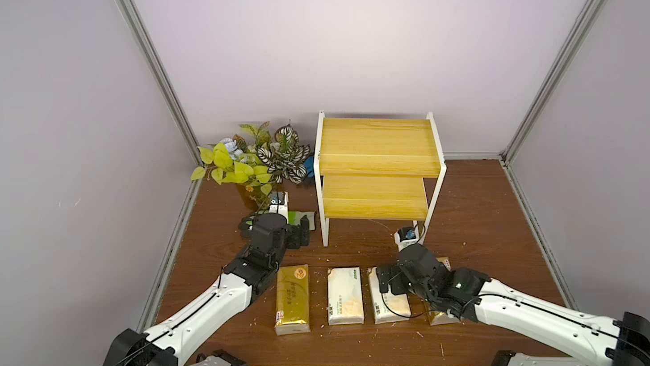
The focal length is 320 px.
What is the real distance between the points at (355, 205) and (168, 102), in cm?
69.4
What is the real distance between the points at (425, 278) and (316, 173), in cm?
32.2
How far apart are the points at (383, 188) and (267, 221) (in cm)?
39.5
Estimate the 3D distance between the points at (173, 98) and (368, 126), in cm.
65.3
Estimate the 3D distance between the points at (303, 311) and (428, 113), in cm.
59.4
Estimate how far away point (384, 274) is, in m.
0.73
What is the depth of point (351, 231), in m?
1.04
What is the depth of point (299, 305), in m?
0.81
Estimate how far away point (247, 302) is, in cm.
58.6
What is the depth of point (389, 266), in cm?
72.9
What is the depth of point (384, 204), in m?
0.89
